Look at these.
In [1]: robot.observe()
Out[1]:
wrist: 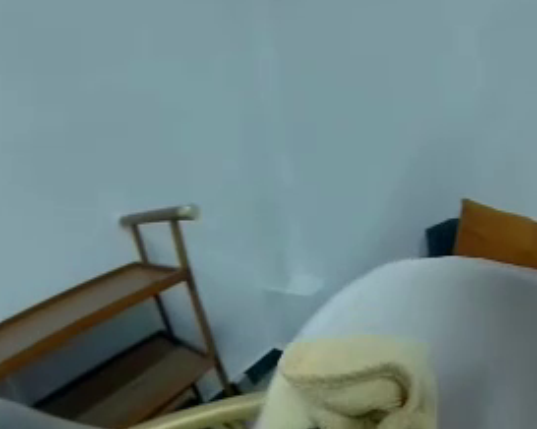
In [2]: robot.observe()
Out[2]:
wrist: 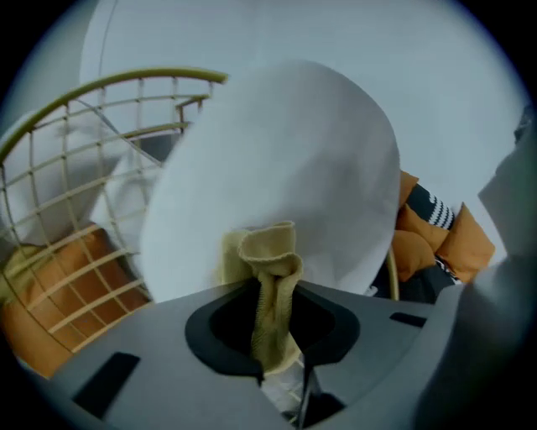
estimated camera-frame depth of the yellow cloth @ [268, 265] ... 94mm
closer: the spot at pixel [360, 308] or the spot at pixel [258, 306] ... The spot at pixel [360, 308]
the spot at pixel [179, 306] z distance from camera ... 53mm
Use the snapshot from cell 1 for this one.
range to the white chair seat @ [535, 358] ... 107mm
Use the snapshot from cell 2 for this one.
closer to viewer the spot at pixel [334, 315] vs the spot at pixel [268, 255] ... The spot at pixel [334, 315]
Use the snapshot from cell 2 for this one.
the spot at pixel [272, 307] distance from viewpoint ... 91mm
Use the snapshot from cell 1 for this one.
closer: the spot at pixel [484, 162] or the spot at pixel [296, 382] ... The spot at pixel [296, 382]
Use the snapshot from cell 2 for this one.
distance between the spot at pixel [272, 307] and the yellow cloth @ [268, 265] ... 37mm
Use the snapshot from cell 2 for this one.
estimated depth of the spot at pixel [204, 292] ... 71mm
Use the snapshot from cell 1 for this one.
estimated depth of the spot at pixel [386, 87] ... 792mm
